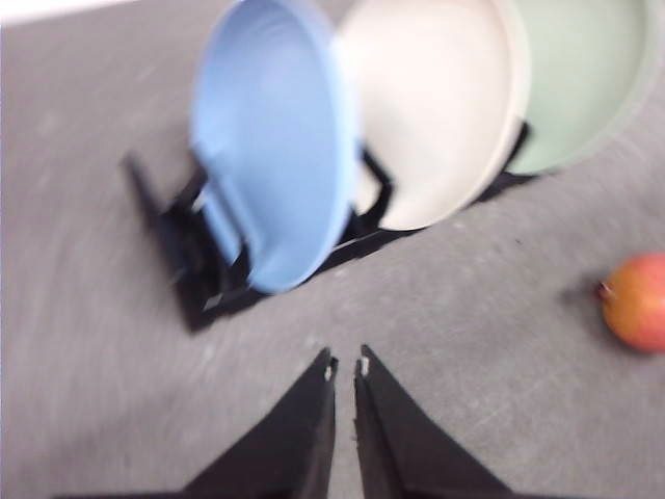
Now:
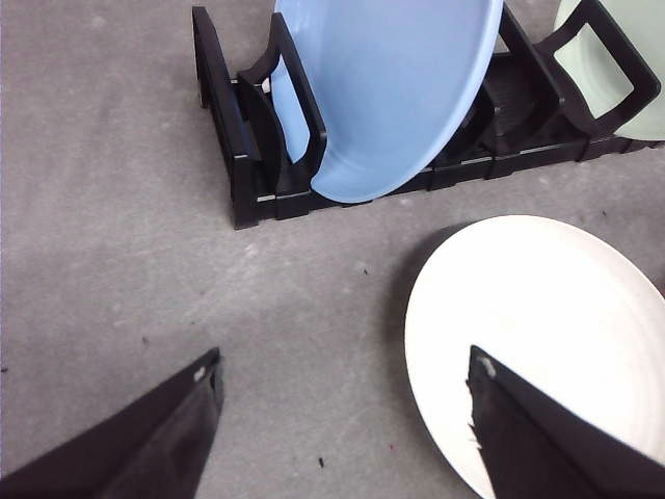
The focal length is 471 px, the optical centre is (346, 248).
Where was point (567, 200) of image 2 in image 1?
[485, 236]
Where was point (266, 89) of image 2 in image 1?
[196, 210]
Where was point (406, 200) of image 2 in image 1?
[340, 271]
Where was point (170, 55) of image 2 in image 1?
[112, 196]
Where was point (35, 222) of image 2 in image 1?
[14, 375]
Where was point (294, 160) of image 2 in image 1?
[230, 264]
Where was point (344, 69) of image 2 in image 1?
[258, 177]
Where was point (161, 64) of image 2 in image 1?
[105, 206]
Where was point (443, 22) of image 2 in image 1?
[313, 136]
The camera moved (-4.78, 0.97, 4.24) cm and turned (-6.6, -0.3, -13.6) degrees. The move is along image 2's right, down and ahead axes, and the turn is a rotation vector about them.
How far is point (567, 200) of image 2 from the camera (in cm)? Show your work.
Same point in image 1: (485, 236)
Lens distortion: small
With the camera's turn undone = (485, 236) rotated by (6.6, 0.3, 13.6) degrees = (494, 216)
Parallax in x = 494 - 567 = -73 px
Pixels from centre = 494 - 346 = 148 px
Depth = (focal length * move right - pixels from centre * move ahead) / parallax = (471 * (-4.78) - 148 * 4.24) / (-73) = (-2251.38 - 627.52) / (-73) = -2878.9 / (-73) = 39.4 cm
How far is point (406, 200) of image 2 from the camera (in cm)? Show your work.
Same point in image 1: (340, 271)
Lens distortion: small
With the camera's turn undone = (340, 271) rotated by (6.6, 0.3, 13.6) degrees = (344, 215)
Parallax in x = 344 - 406 = -62 px
Pixels from centre = 344 - 346 = -2 px
Depth = (focal length * move right - pixels from centre * move ahead) / parallax = (471 * (-4.78) - (-2) * 4.24) / (-62) = (-2251.38 - (-8.48)) / (-62) = -2242.9 / (-62) = 36.2 cm
